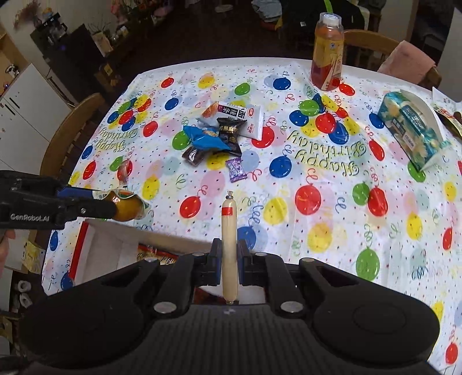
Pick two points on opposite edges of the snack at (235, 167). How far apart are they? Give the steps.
Actual size ≈ 4.2 cm
Edges: (232, 158), (239, 180)
Apparent size = sqrt((239 - 232)^2 + (180 - 158)^2) = 23 px
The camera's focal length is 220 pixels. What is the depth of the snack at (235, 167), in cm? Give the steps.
Distance = focal length * actual size / apparent size = 220 * 4.2 / 23 = 40.2 cm
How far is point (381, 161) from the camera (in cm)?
33.1
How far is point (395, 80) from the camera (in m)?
0.412
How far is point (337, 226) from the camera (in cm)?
30.3
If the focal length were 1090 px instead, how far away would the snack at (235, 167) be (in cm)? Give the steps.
Distance = focal length * actual size / apparent size = 1090 * 4.2 / 23 = 199.0 cm
